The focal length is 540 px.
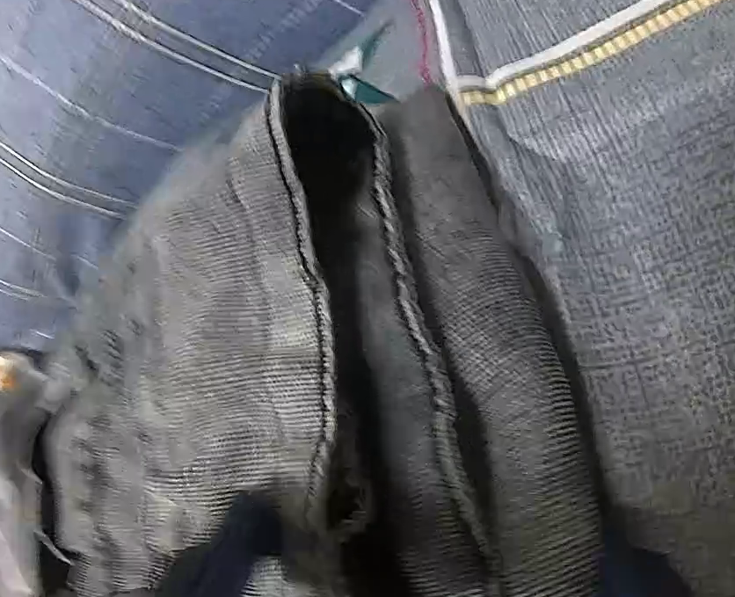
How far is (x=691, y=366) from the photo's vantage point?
0.099 m

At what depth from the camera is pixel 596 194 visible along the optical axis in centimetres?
12.5

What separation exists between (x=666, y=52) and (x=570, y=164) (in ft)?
0.144

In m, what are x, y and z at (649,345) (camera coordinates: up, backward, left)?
(-0.009, -0.107, -0.061)

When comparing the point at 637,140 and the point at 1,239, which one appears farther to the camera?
the point at 1,239

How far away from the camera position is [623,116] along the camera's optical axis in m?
0.125

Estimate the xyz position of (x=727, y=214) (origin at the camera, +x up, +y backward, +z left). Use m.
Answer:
(0.021, -0.101, -0.079)

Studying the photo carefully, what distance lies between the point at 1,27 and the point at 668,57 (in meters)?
0.402

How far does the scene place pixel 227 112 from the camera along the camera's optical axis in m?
0.361

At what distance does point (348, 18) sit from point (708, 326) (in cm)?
29.4

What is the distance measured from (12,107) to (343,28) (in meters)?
0.254

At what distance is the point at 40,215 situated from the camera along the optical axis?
40.5 cm

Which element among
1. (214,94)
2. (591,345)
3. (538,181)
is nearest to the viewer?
(591,345)

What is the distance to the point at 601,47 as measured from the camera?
0.445ft

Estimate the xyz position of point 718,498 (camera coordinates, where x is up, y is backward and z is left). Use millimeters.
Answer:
(-39, -87, -70)

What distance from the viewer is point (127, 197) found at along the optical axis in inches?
15.93

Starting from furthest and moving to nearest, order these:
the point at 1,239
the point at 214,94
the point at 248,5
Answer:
the point at 1,239 → the point at 214,94 → the point at 248,5

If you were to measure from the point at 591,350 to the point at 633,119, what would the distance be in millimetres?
62

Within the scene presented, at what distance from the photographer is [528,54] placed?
156 millimetres

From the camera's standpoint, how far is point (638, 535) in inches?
3.77

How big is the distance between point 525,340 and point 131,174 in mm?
365

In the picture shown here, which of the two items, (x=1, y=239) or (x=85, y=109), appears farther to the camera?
(x=1, y=239)

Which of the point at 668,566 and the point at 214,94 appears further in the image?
the point at 214,94
